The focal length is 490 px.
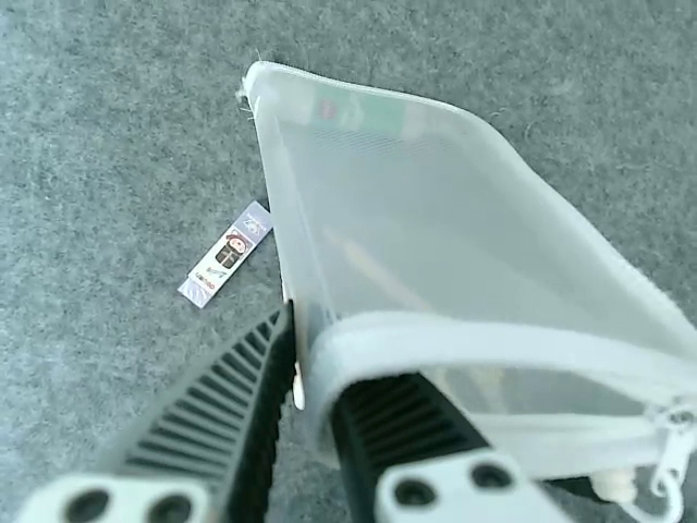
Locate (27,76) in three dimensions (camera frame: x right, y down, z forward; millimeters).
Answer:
(-155, -91, 237)

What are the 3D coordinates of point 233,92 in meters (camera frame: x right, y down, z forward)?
(-0.059, -0.089, 0.253)

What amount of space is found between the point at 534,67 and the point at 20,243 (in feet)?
0.94

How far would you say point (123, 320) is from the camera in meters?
0.25

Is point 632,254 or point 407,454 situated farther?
point 632,254

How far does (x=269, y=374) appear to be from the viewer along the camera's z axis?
0.11 metres

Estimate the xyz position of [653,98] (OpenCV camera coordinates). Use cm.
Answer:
(18.0, -9.9, 29.0)

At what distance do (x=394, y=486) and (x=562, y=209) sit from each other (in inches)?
9.31

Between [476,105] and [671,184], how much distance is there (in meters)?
0.13

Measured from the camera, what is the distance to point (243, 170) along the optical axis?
0.26 m

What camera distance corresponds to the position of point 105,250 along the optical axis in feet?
0.81

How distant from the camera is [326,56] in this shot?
0.851 ft

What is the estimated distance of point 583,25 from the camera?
0.923ft

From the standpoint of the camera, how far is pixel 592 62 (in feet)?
0.93

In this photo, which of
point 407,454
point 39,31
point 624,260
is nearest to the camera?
point 407,454

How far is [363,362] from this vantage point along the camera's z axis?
0.11 m

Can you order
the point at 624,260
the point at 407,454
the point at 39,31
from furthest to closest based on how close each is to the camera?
the point at 624,260 → the point at 39,31 → the point at 407,454

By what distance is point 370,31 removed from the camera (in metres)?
0.26

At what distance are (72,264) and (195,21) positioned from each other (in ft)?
0.45

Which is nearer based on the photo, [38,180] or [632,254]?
[38,180]

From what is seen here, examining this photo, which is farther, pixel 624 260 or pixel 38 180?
pixel 624 260

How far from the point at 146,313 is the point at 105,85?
0.375ft

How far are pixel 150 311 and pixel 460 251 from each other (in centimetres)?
15.8
